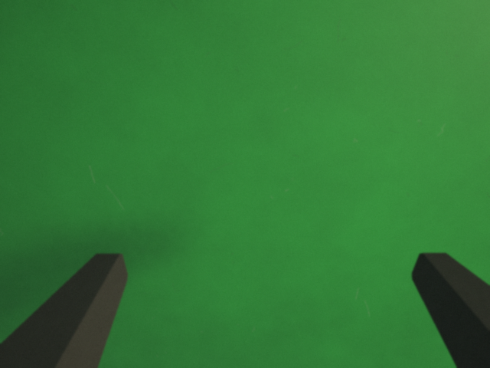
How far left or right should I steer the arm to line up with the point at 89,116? 8.1 cm left
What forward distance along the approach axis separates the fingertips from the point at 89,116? roughly 6.6 cm
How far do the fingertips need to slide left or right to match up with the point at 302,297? 2.9 cm right
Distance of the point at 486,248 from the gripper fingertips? roughly 14.6 cm
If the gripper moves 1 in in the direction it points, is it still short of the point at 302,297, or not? yep
